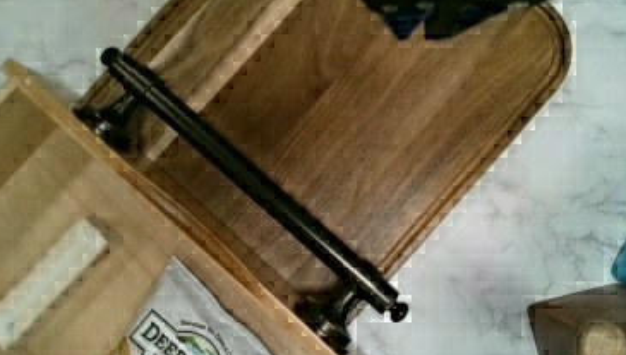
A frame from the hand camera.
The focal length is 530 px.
Q: Is the marble worktop at (x=578, y=163) more distant from the camera than 300 mm?
A. No B. Yes
A: B
Q: What is the Euclidean distance between the spot at (x=599, y=165) and the spot at (x=74, y=168)?
A. 4390 mm B. 971 mm C. 2065 mm D. 457 mm
A: D
Q: Camera-to-dark cutting board at (x=374, y=112) range?
A. 228 mm B. 938 mm C. 463 mm D. 1901 mm
A: C
Q: Could you estimate how far the butter at (x=45, y=280) is from the camera?
A. 159 mm B. 260 mm C. 425 mm
A: C
Q: How far does the camera sit from the spot at (x=366, y=71)?
A. 107 mm B. 467 mm C. 223 mm
A: B
Q: Give an estimate of the distance between the dark cutting board at (x=374, y=112) and the spot at (x=211, y=307).
A. 214 mm B. 364 mm C. 618 mm D. 126 mm
A: A
